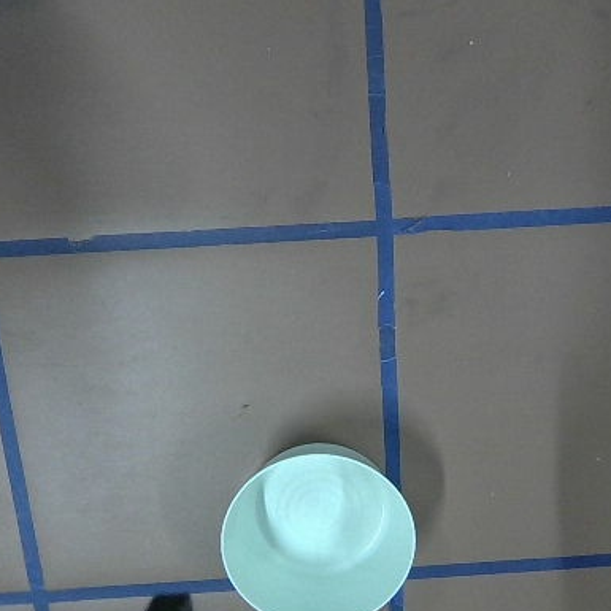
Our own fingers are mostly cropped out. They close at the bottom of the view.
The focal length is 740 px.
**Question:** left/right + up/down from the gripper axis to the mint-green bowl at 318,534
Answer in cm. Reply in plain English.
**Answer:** To line the gripper up with the mint-green bowl at 318,534 in its own frame, it should move 4.0 cm left and 11.0 cm down.

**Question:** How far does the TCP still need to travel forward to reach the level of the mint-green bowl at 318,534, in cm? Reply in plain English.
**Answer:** To be level with the mint-green bowl at 318,534, the gripper must still advance 32.7 cm.

